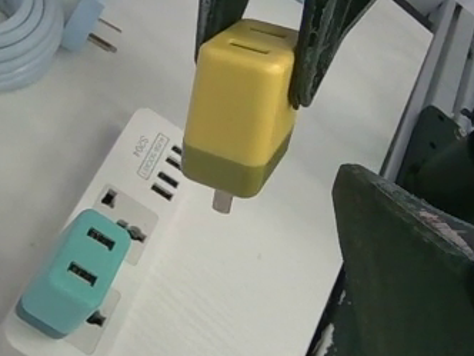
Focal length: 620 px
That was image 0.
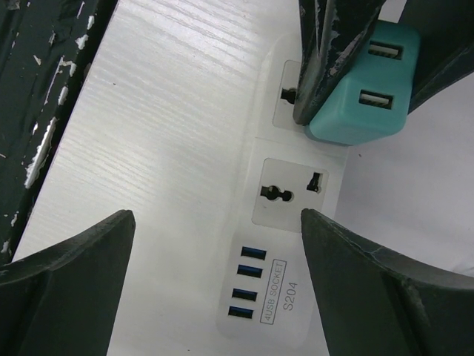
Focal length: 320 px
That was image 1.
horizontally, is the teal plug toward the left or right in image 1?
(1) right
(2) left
(1) right
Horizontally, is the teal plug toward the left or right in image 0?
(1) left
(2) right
(1) left
